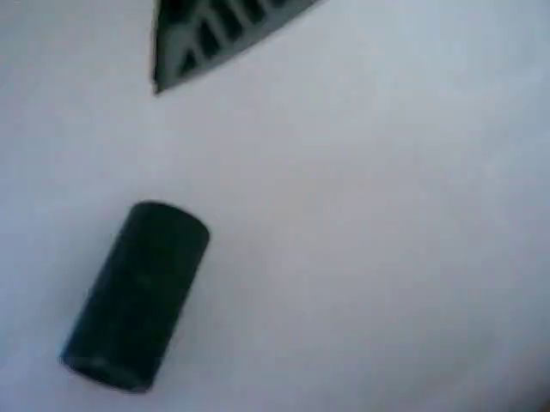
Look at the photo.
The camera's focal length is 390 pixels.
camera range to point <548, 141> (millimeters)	167
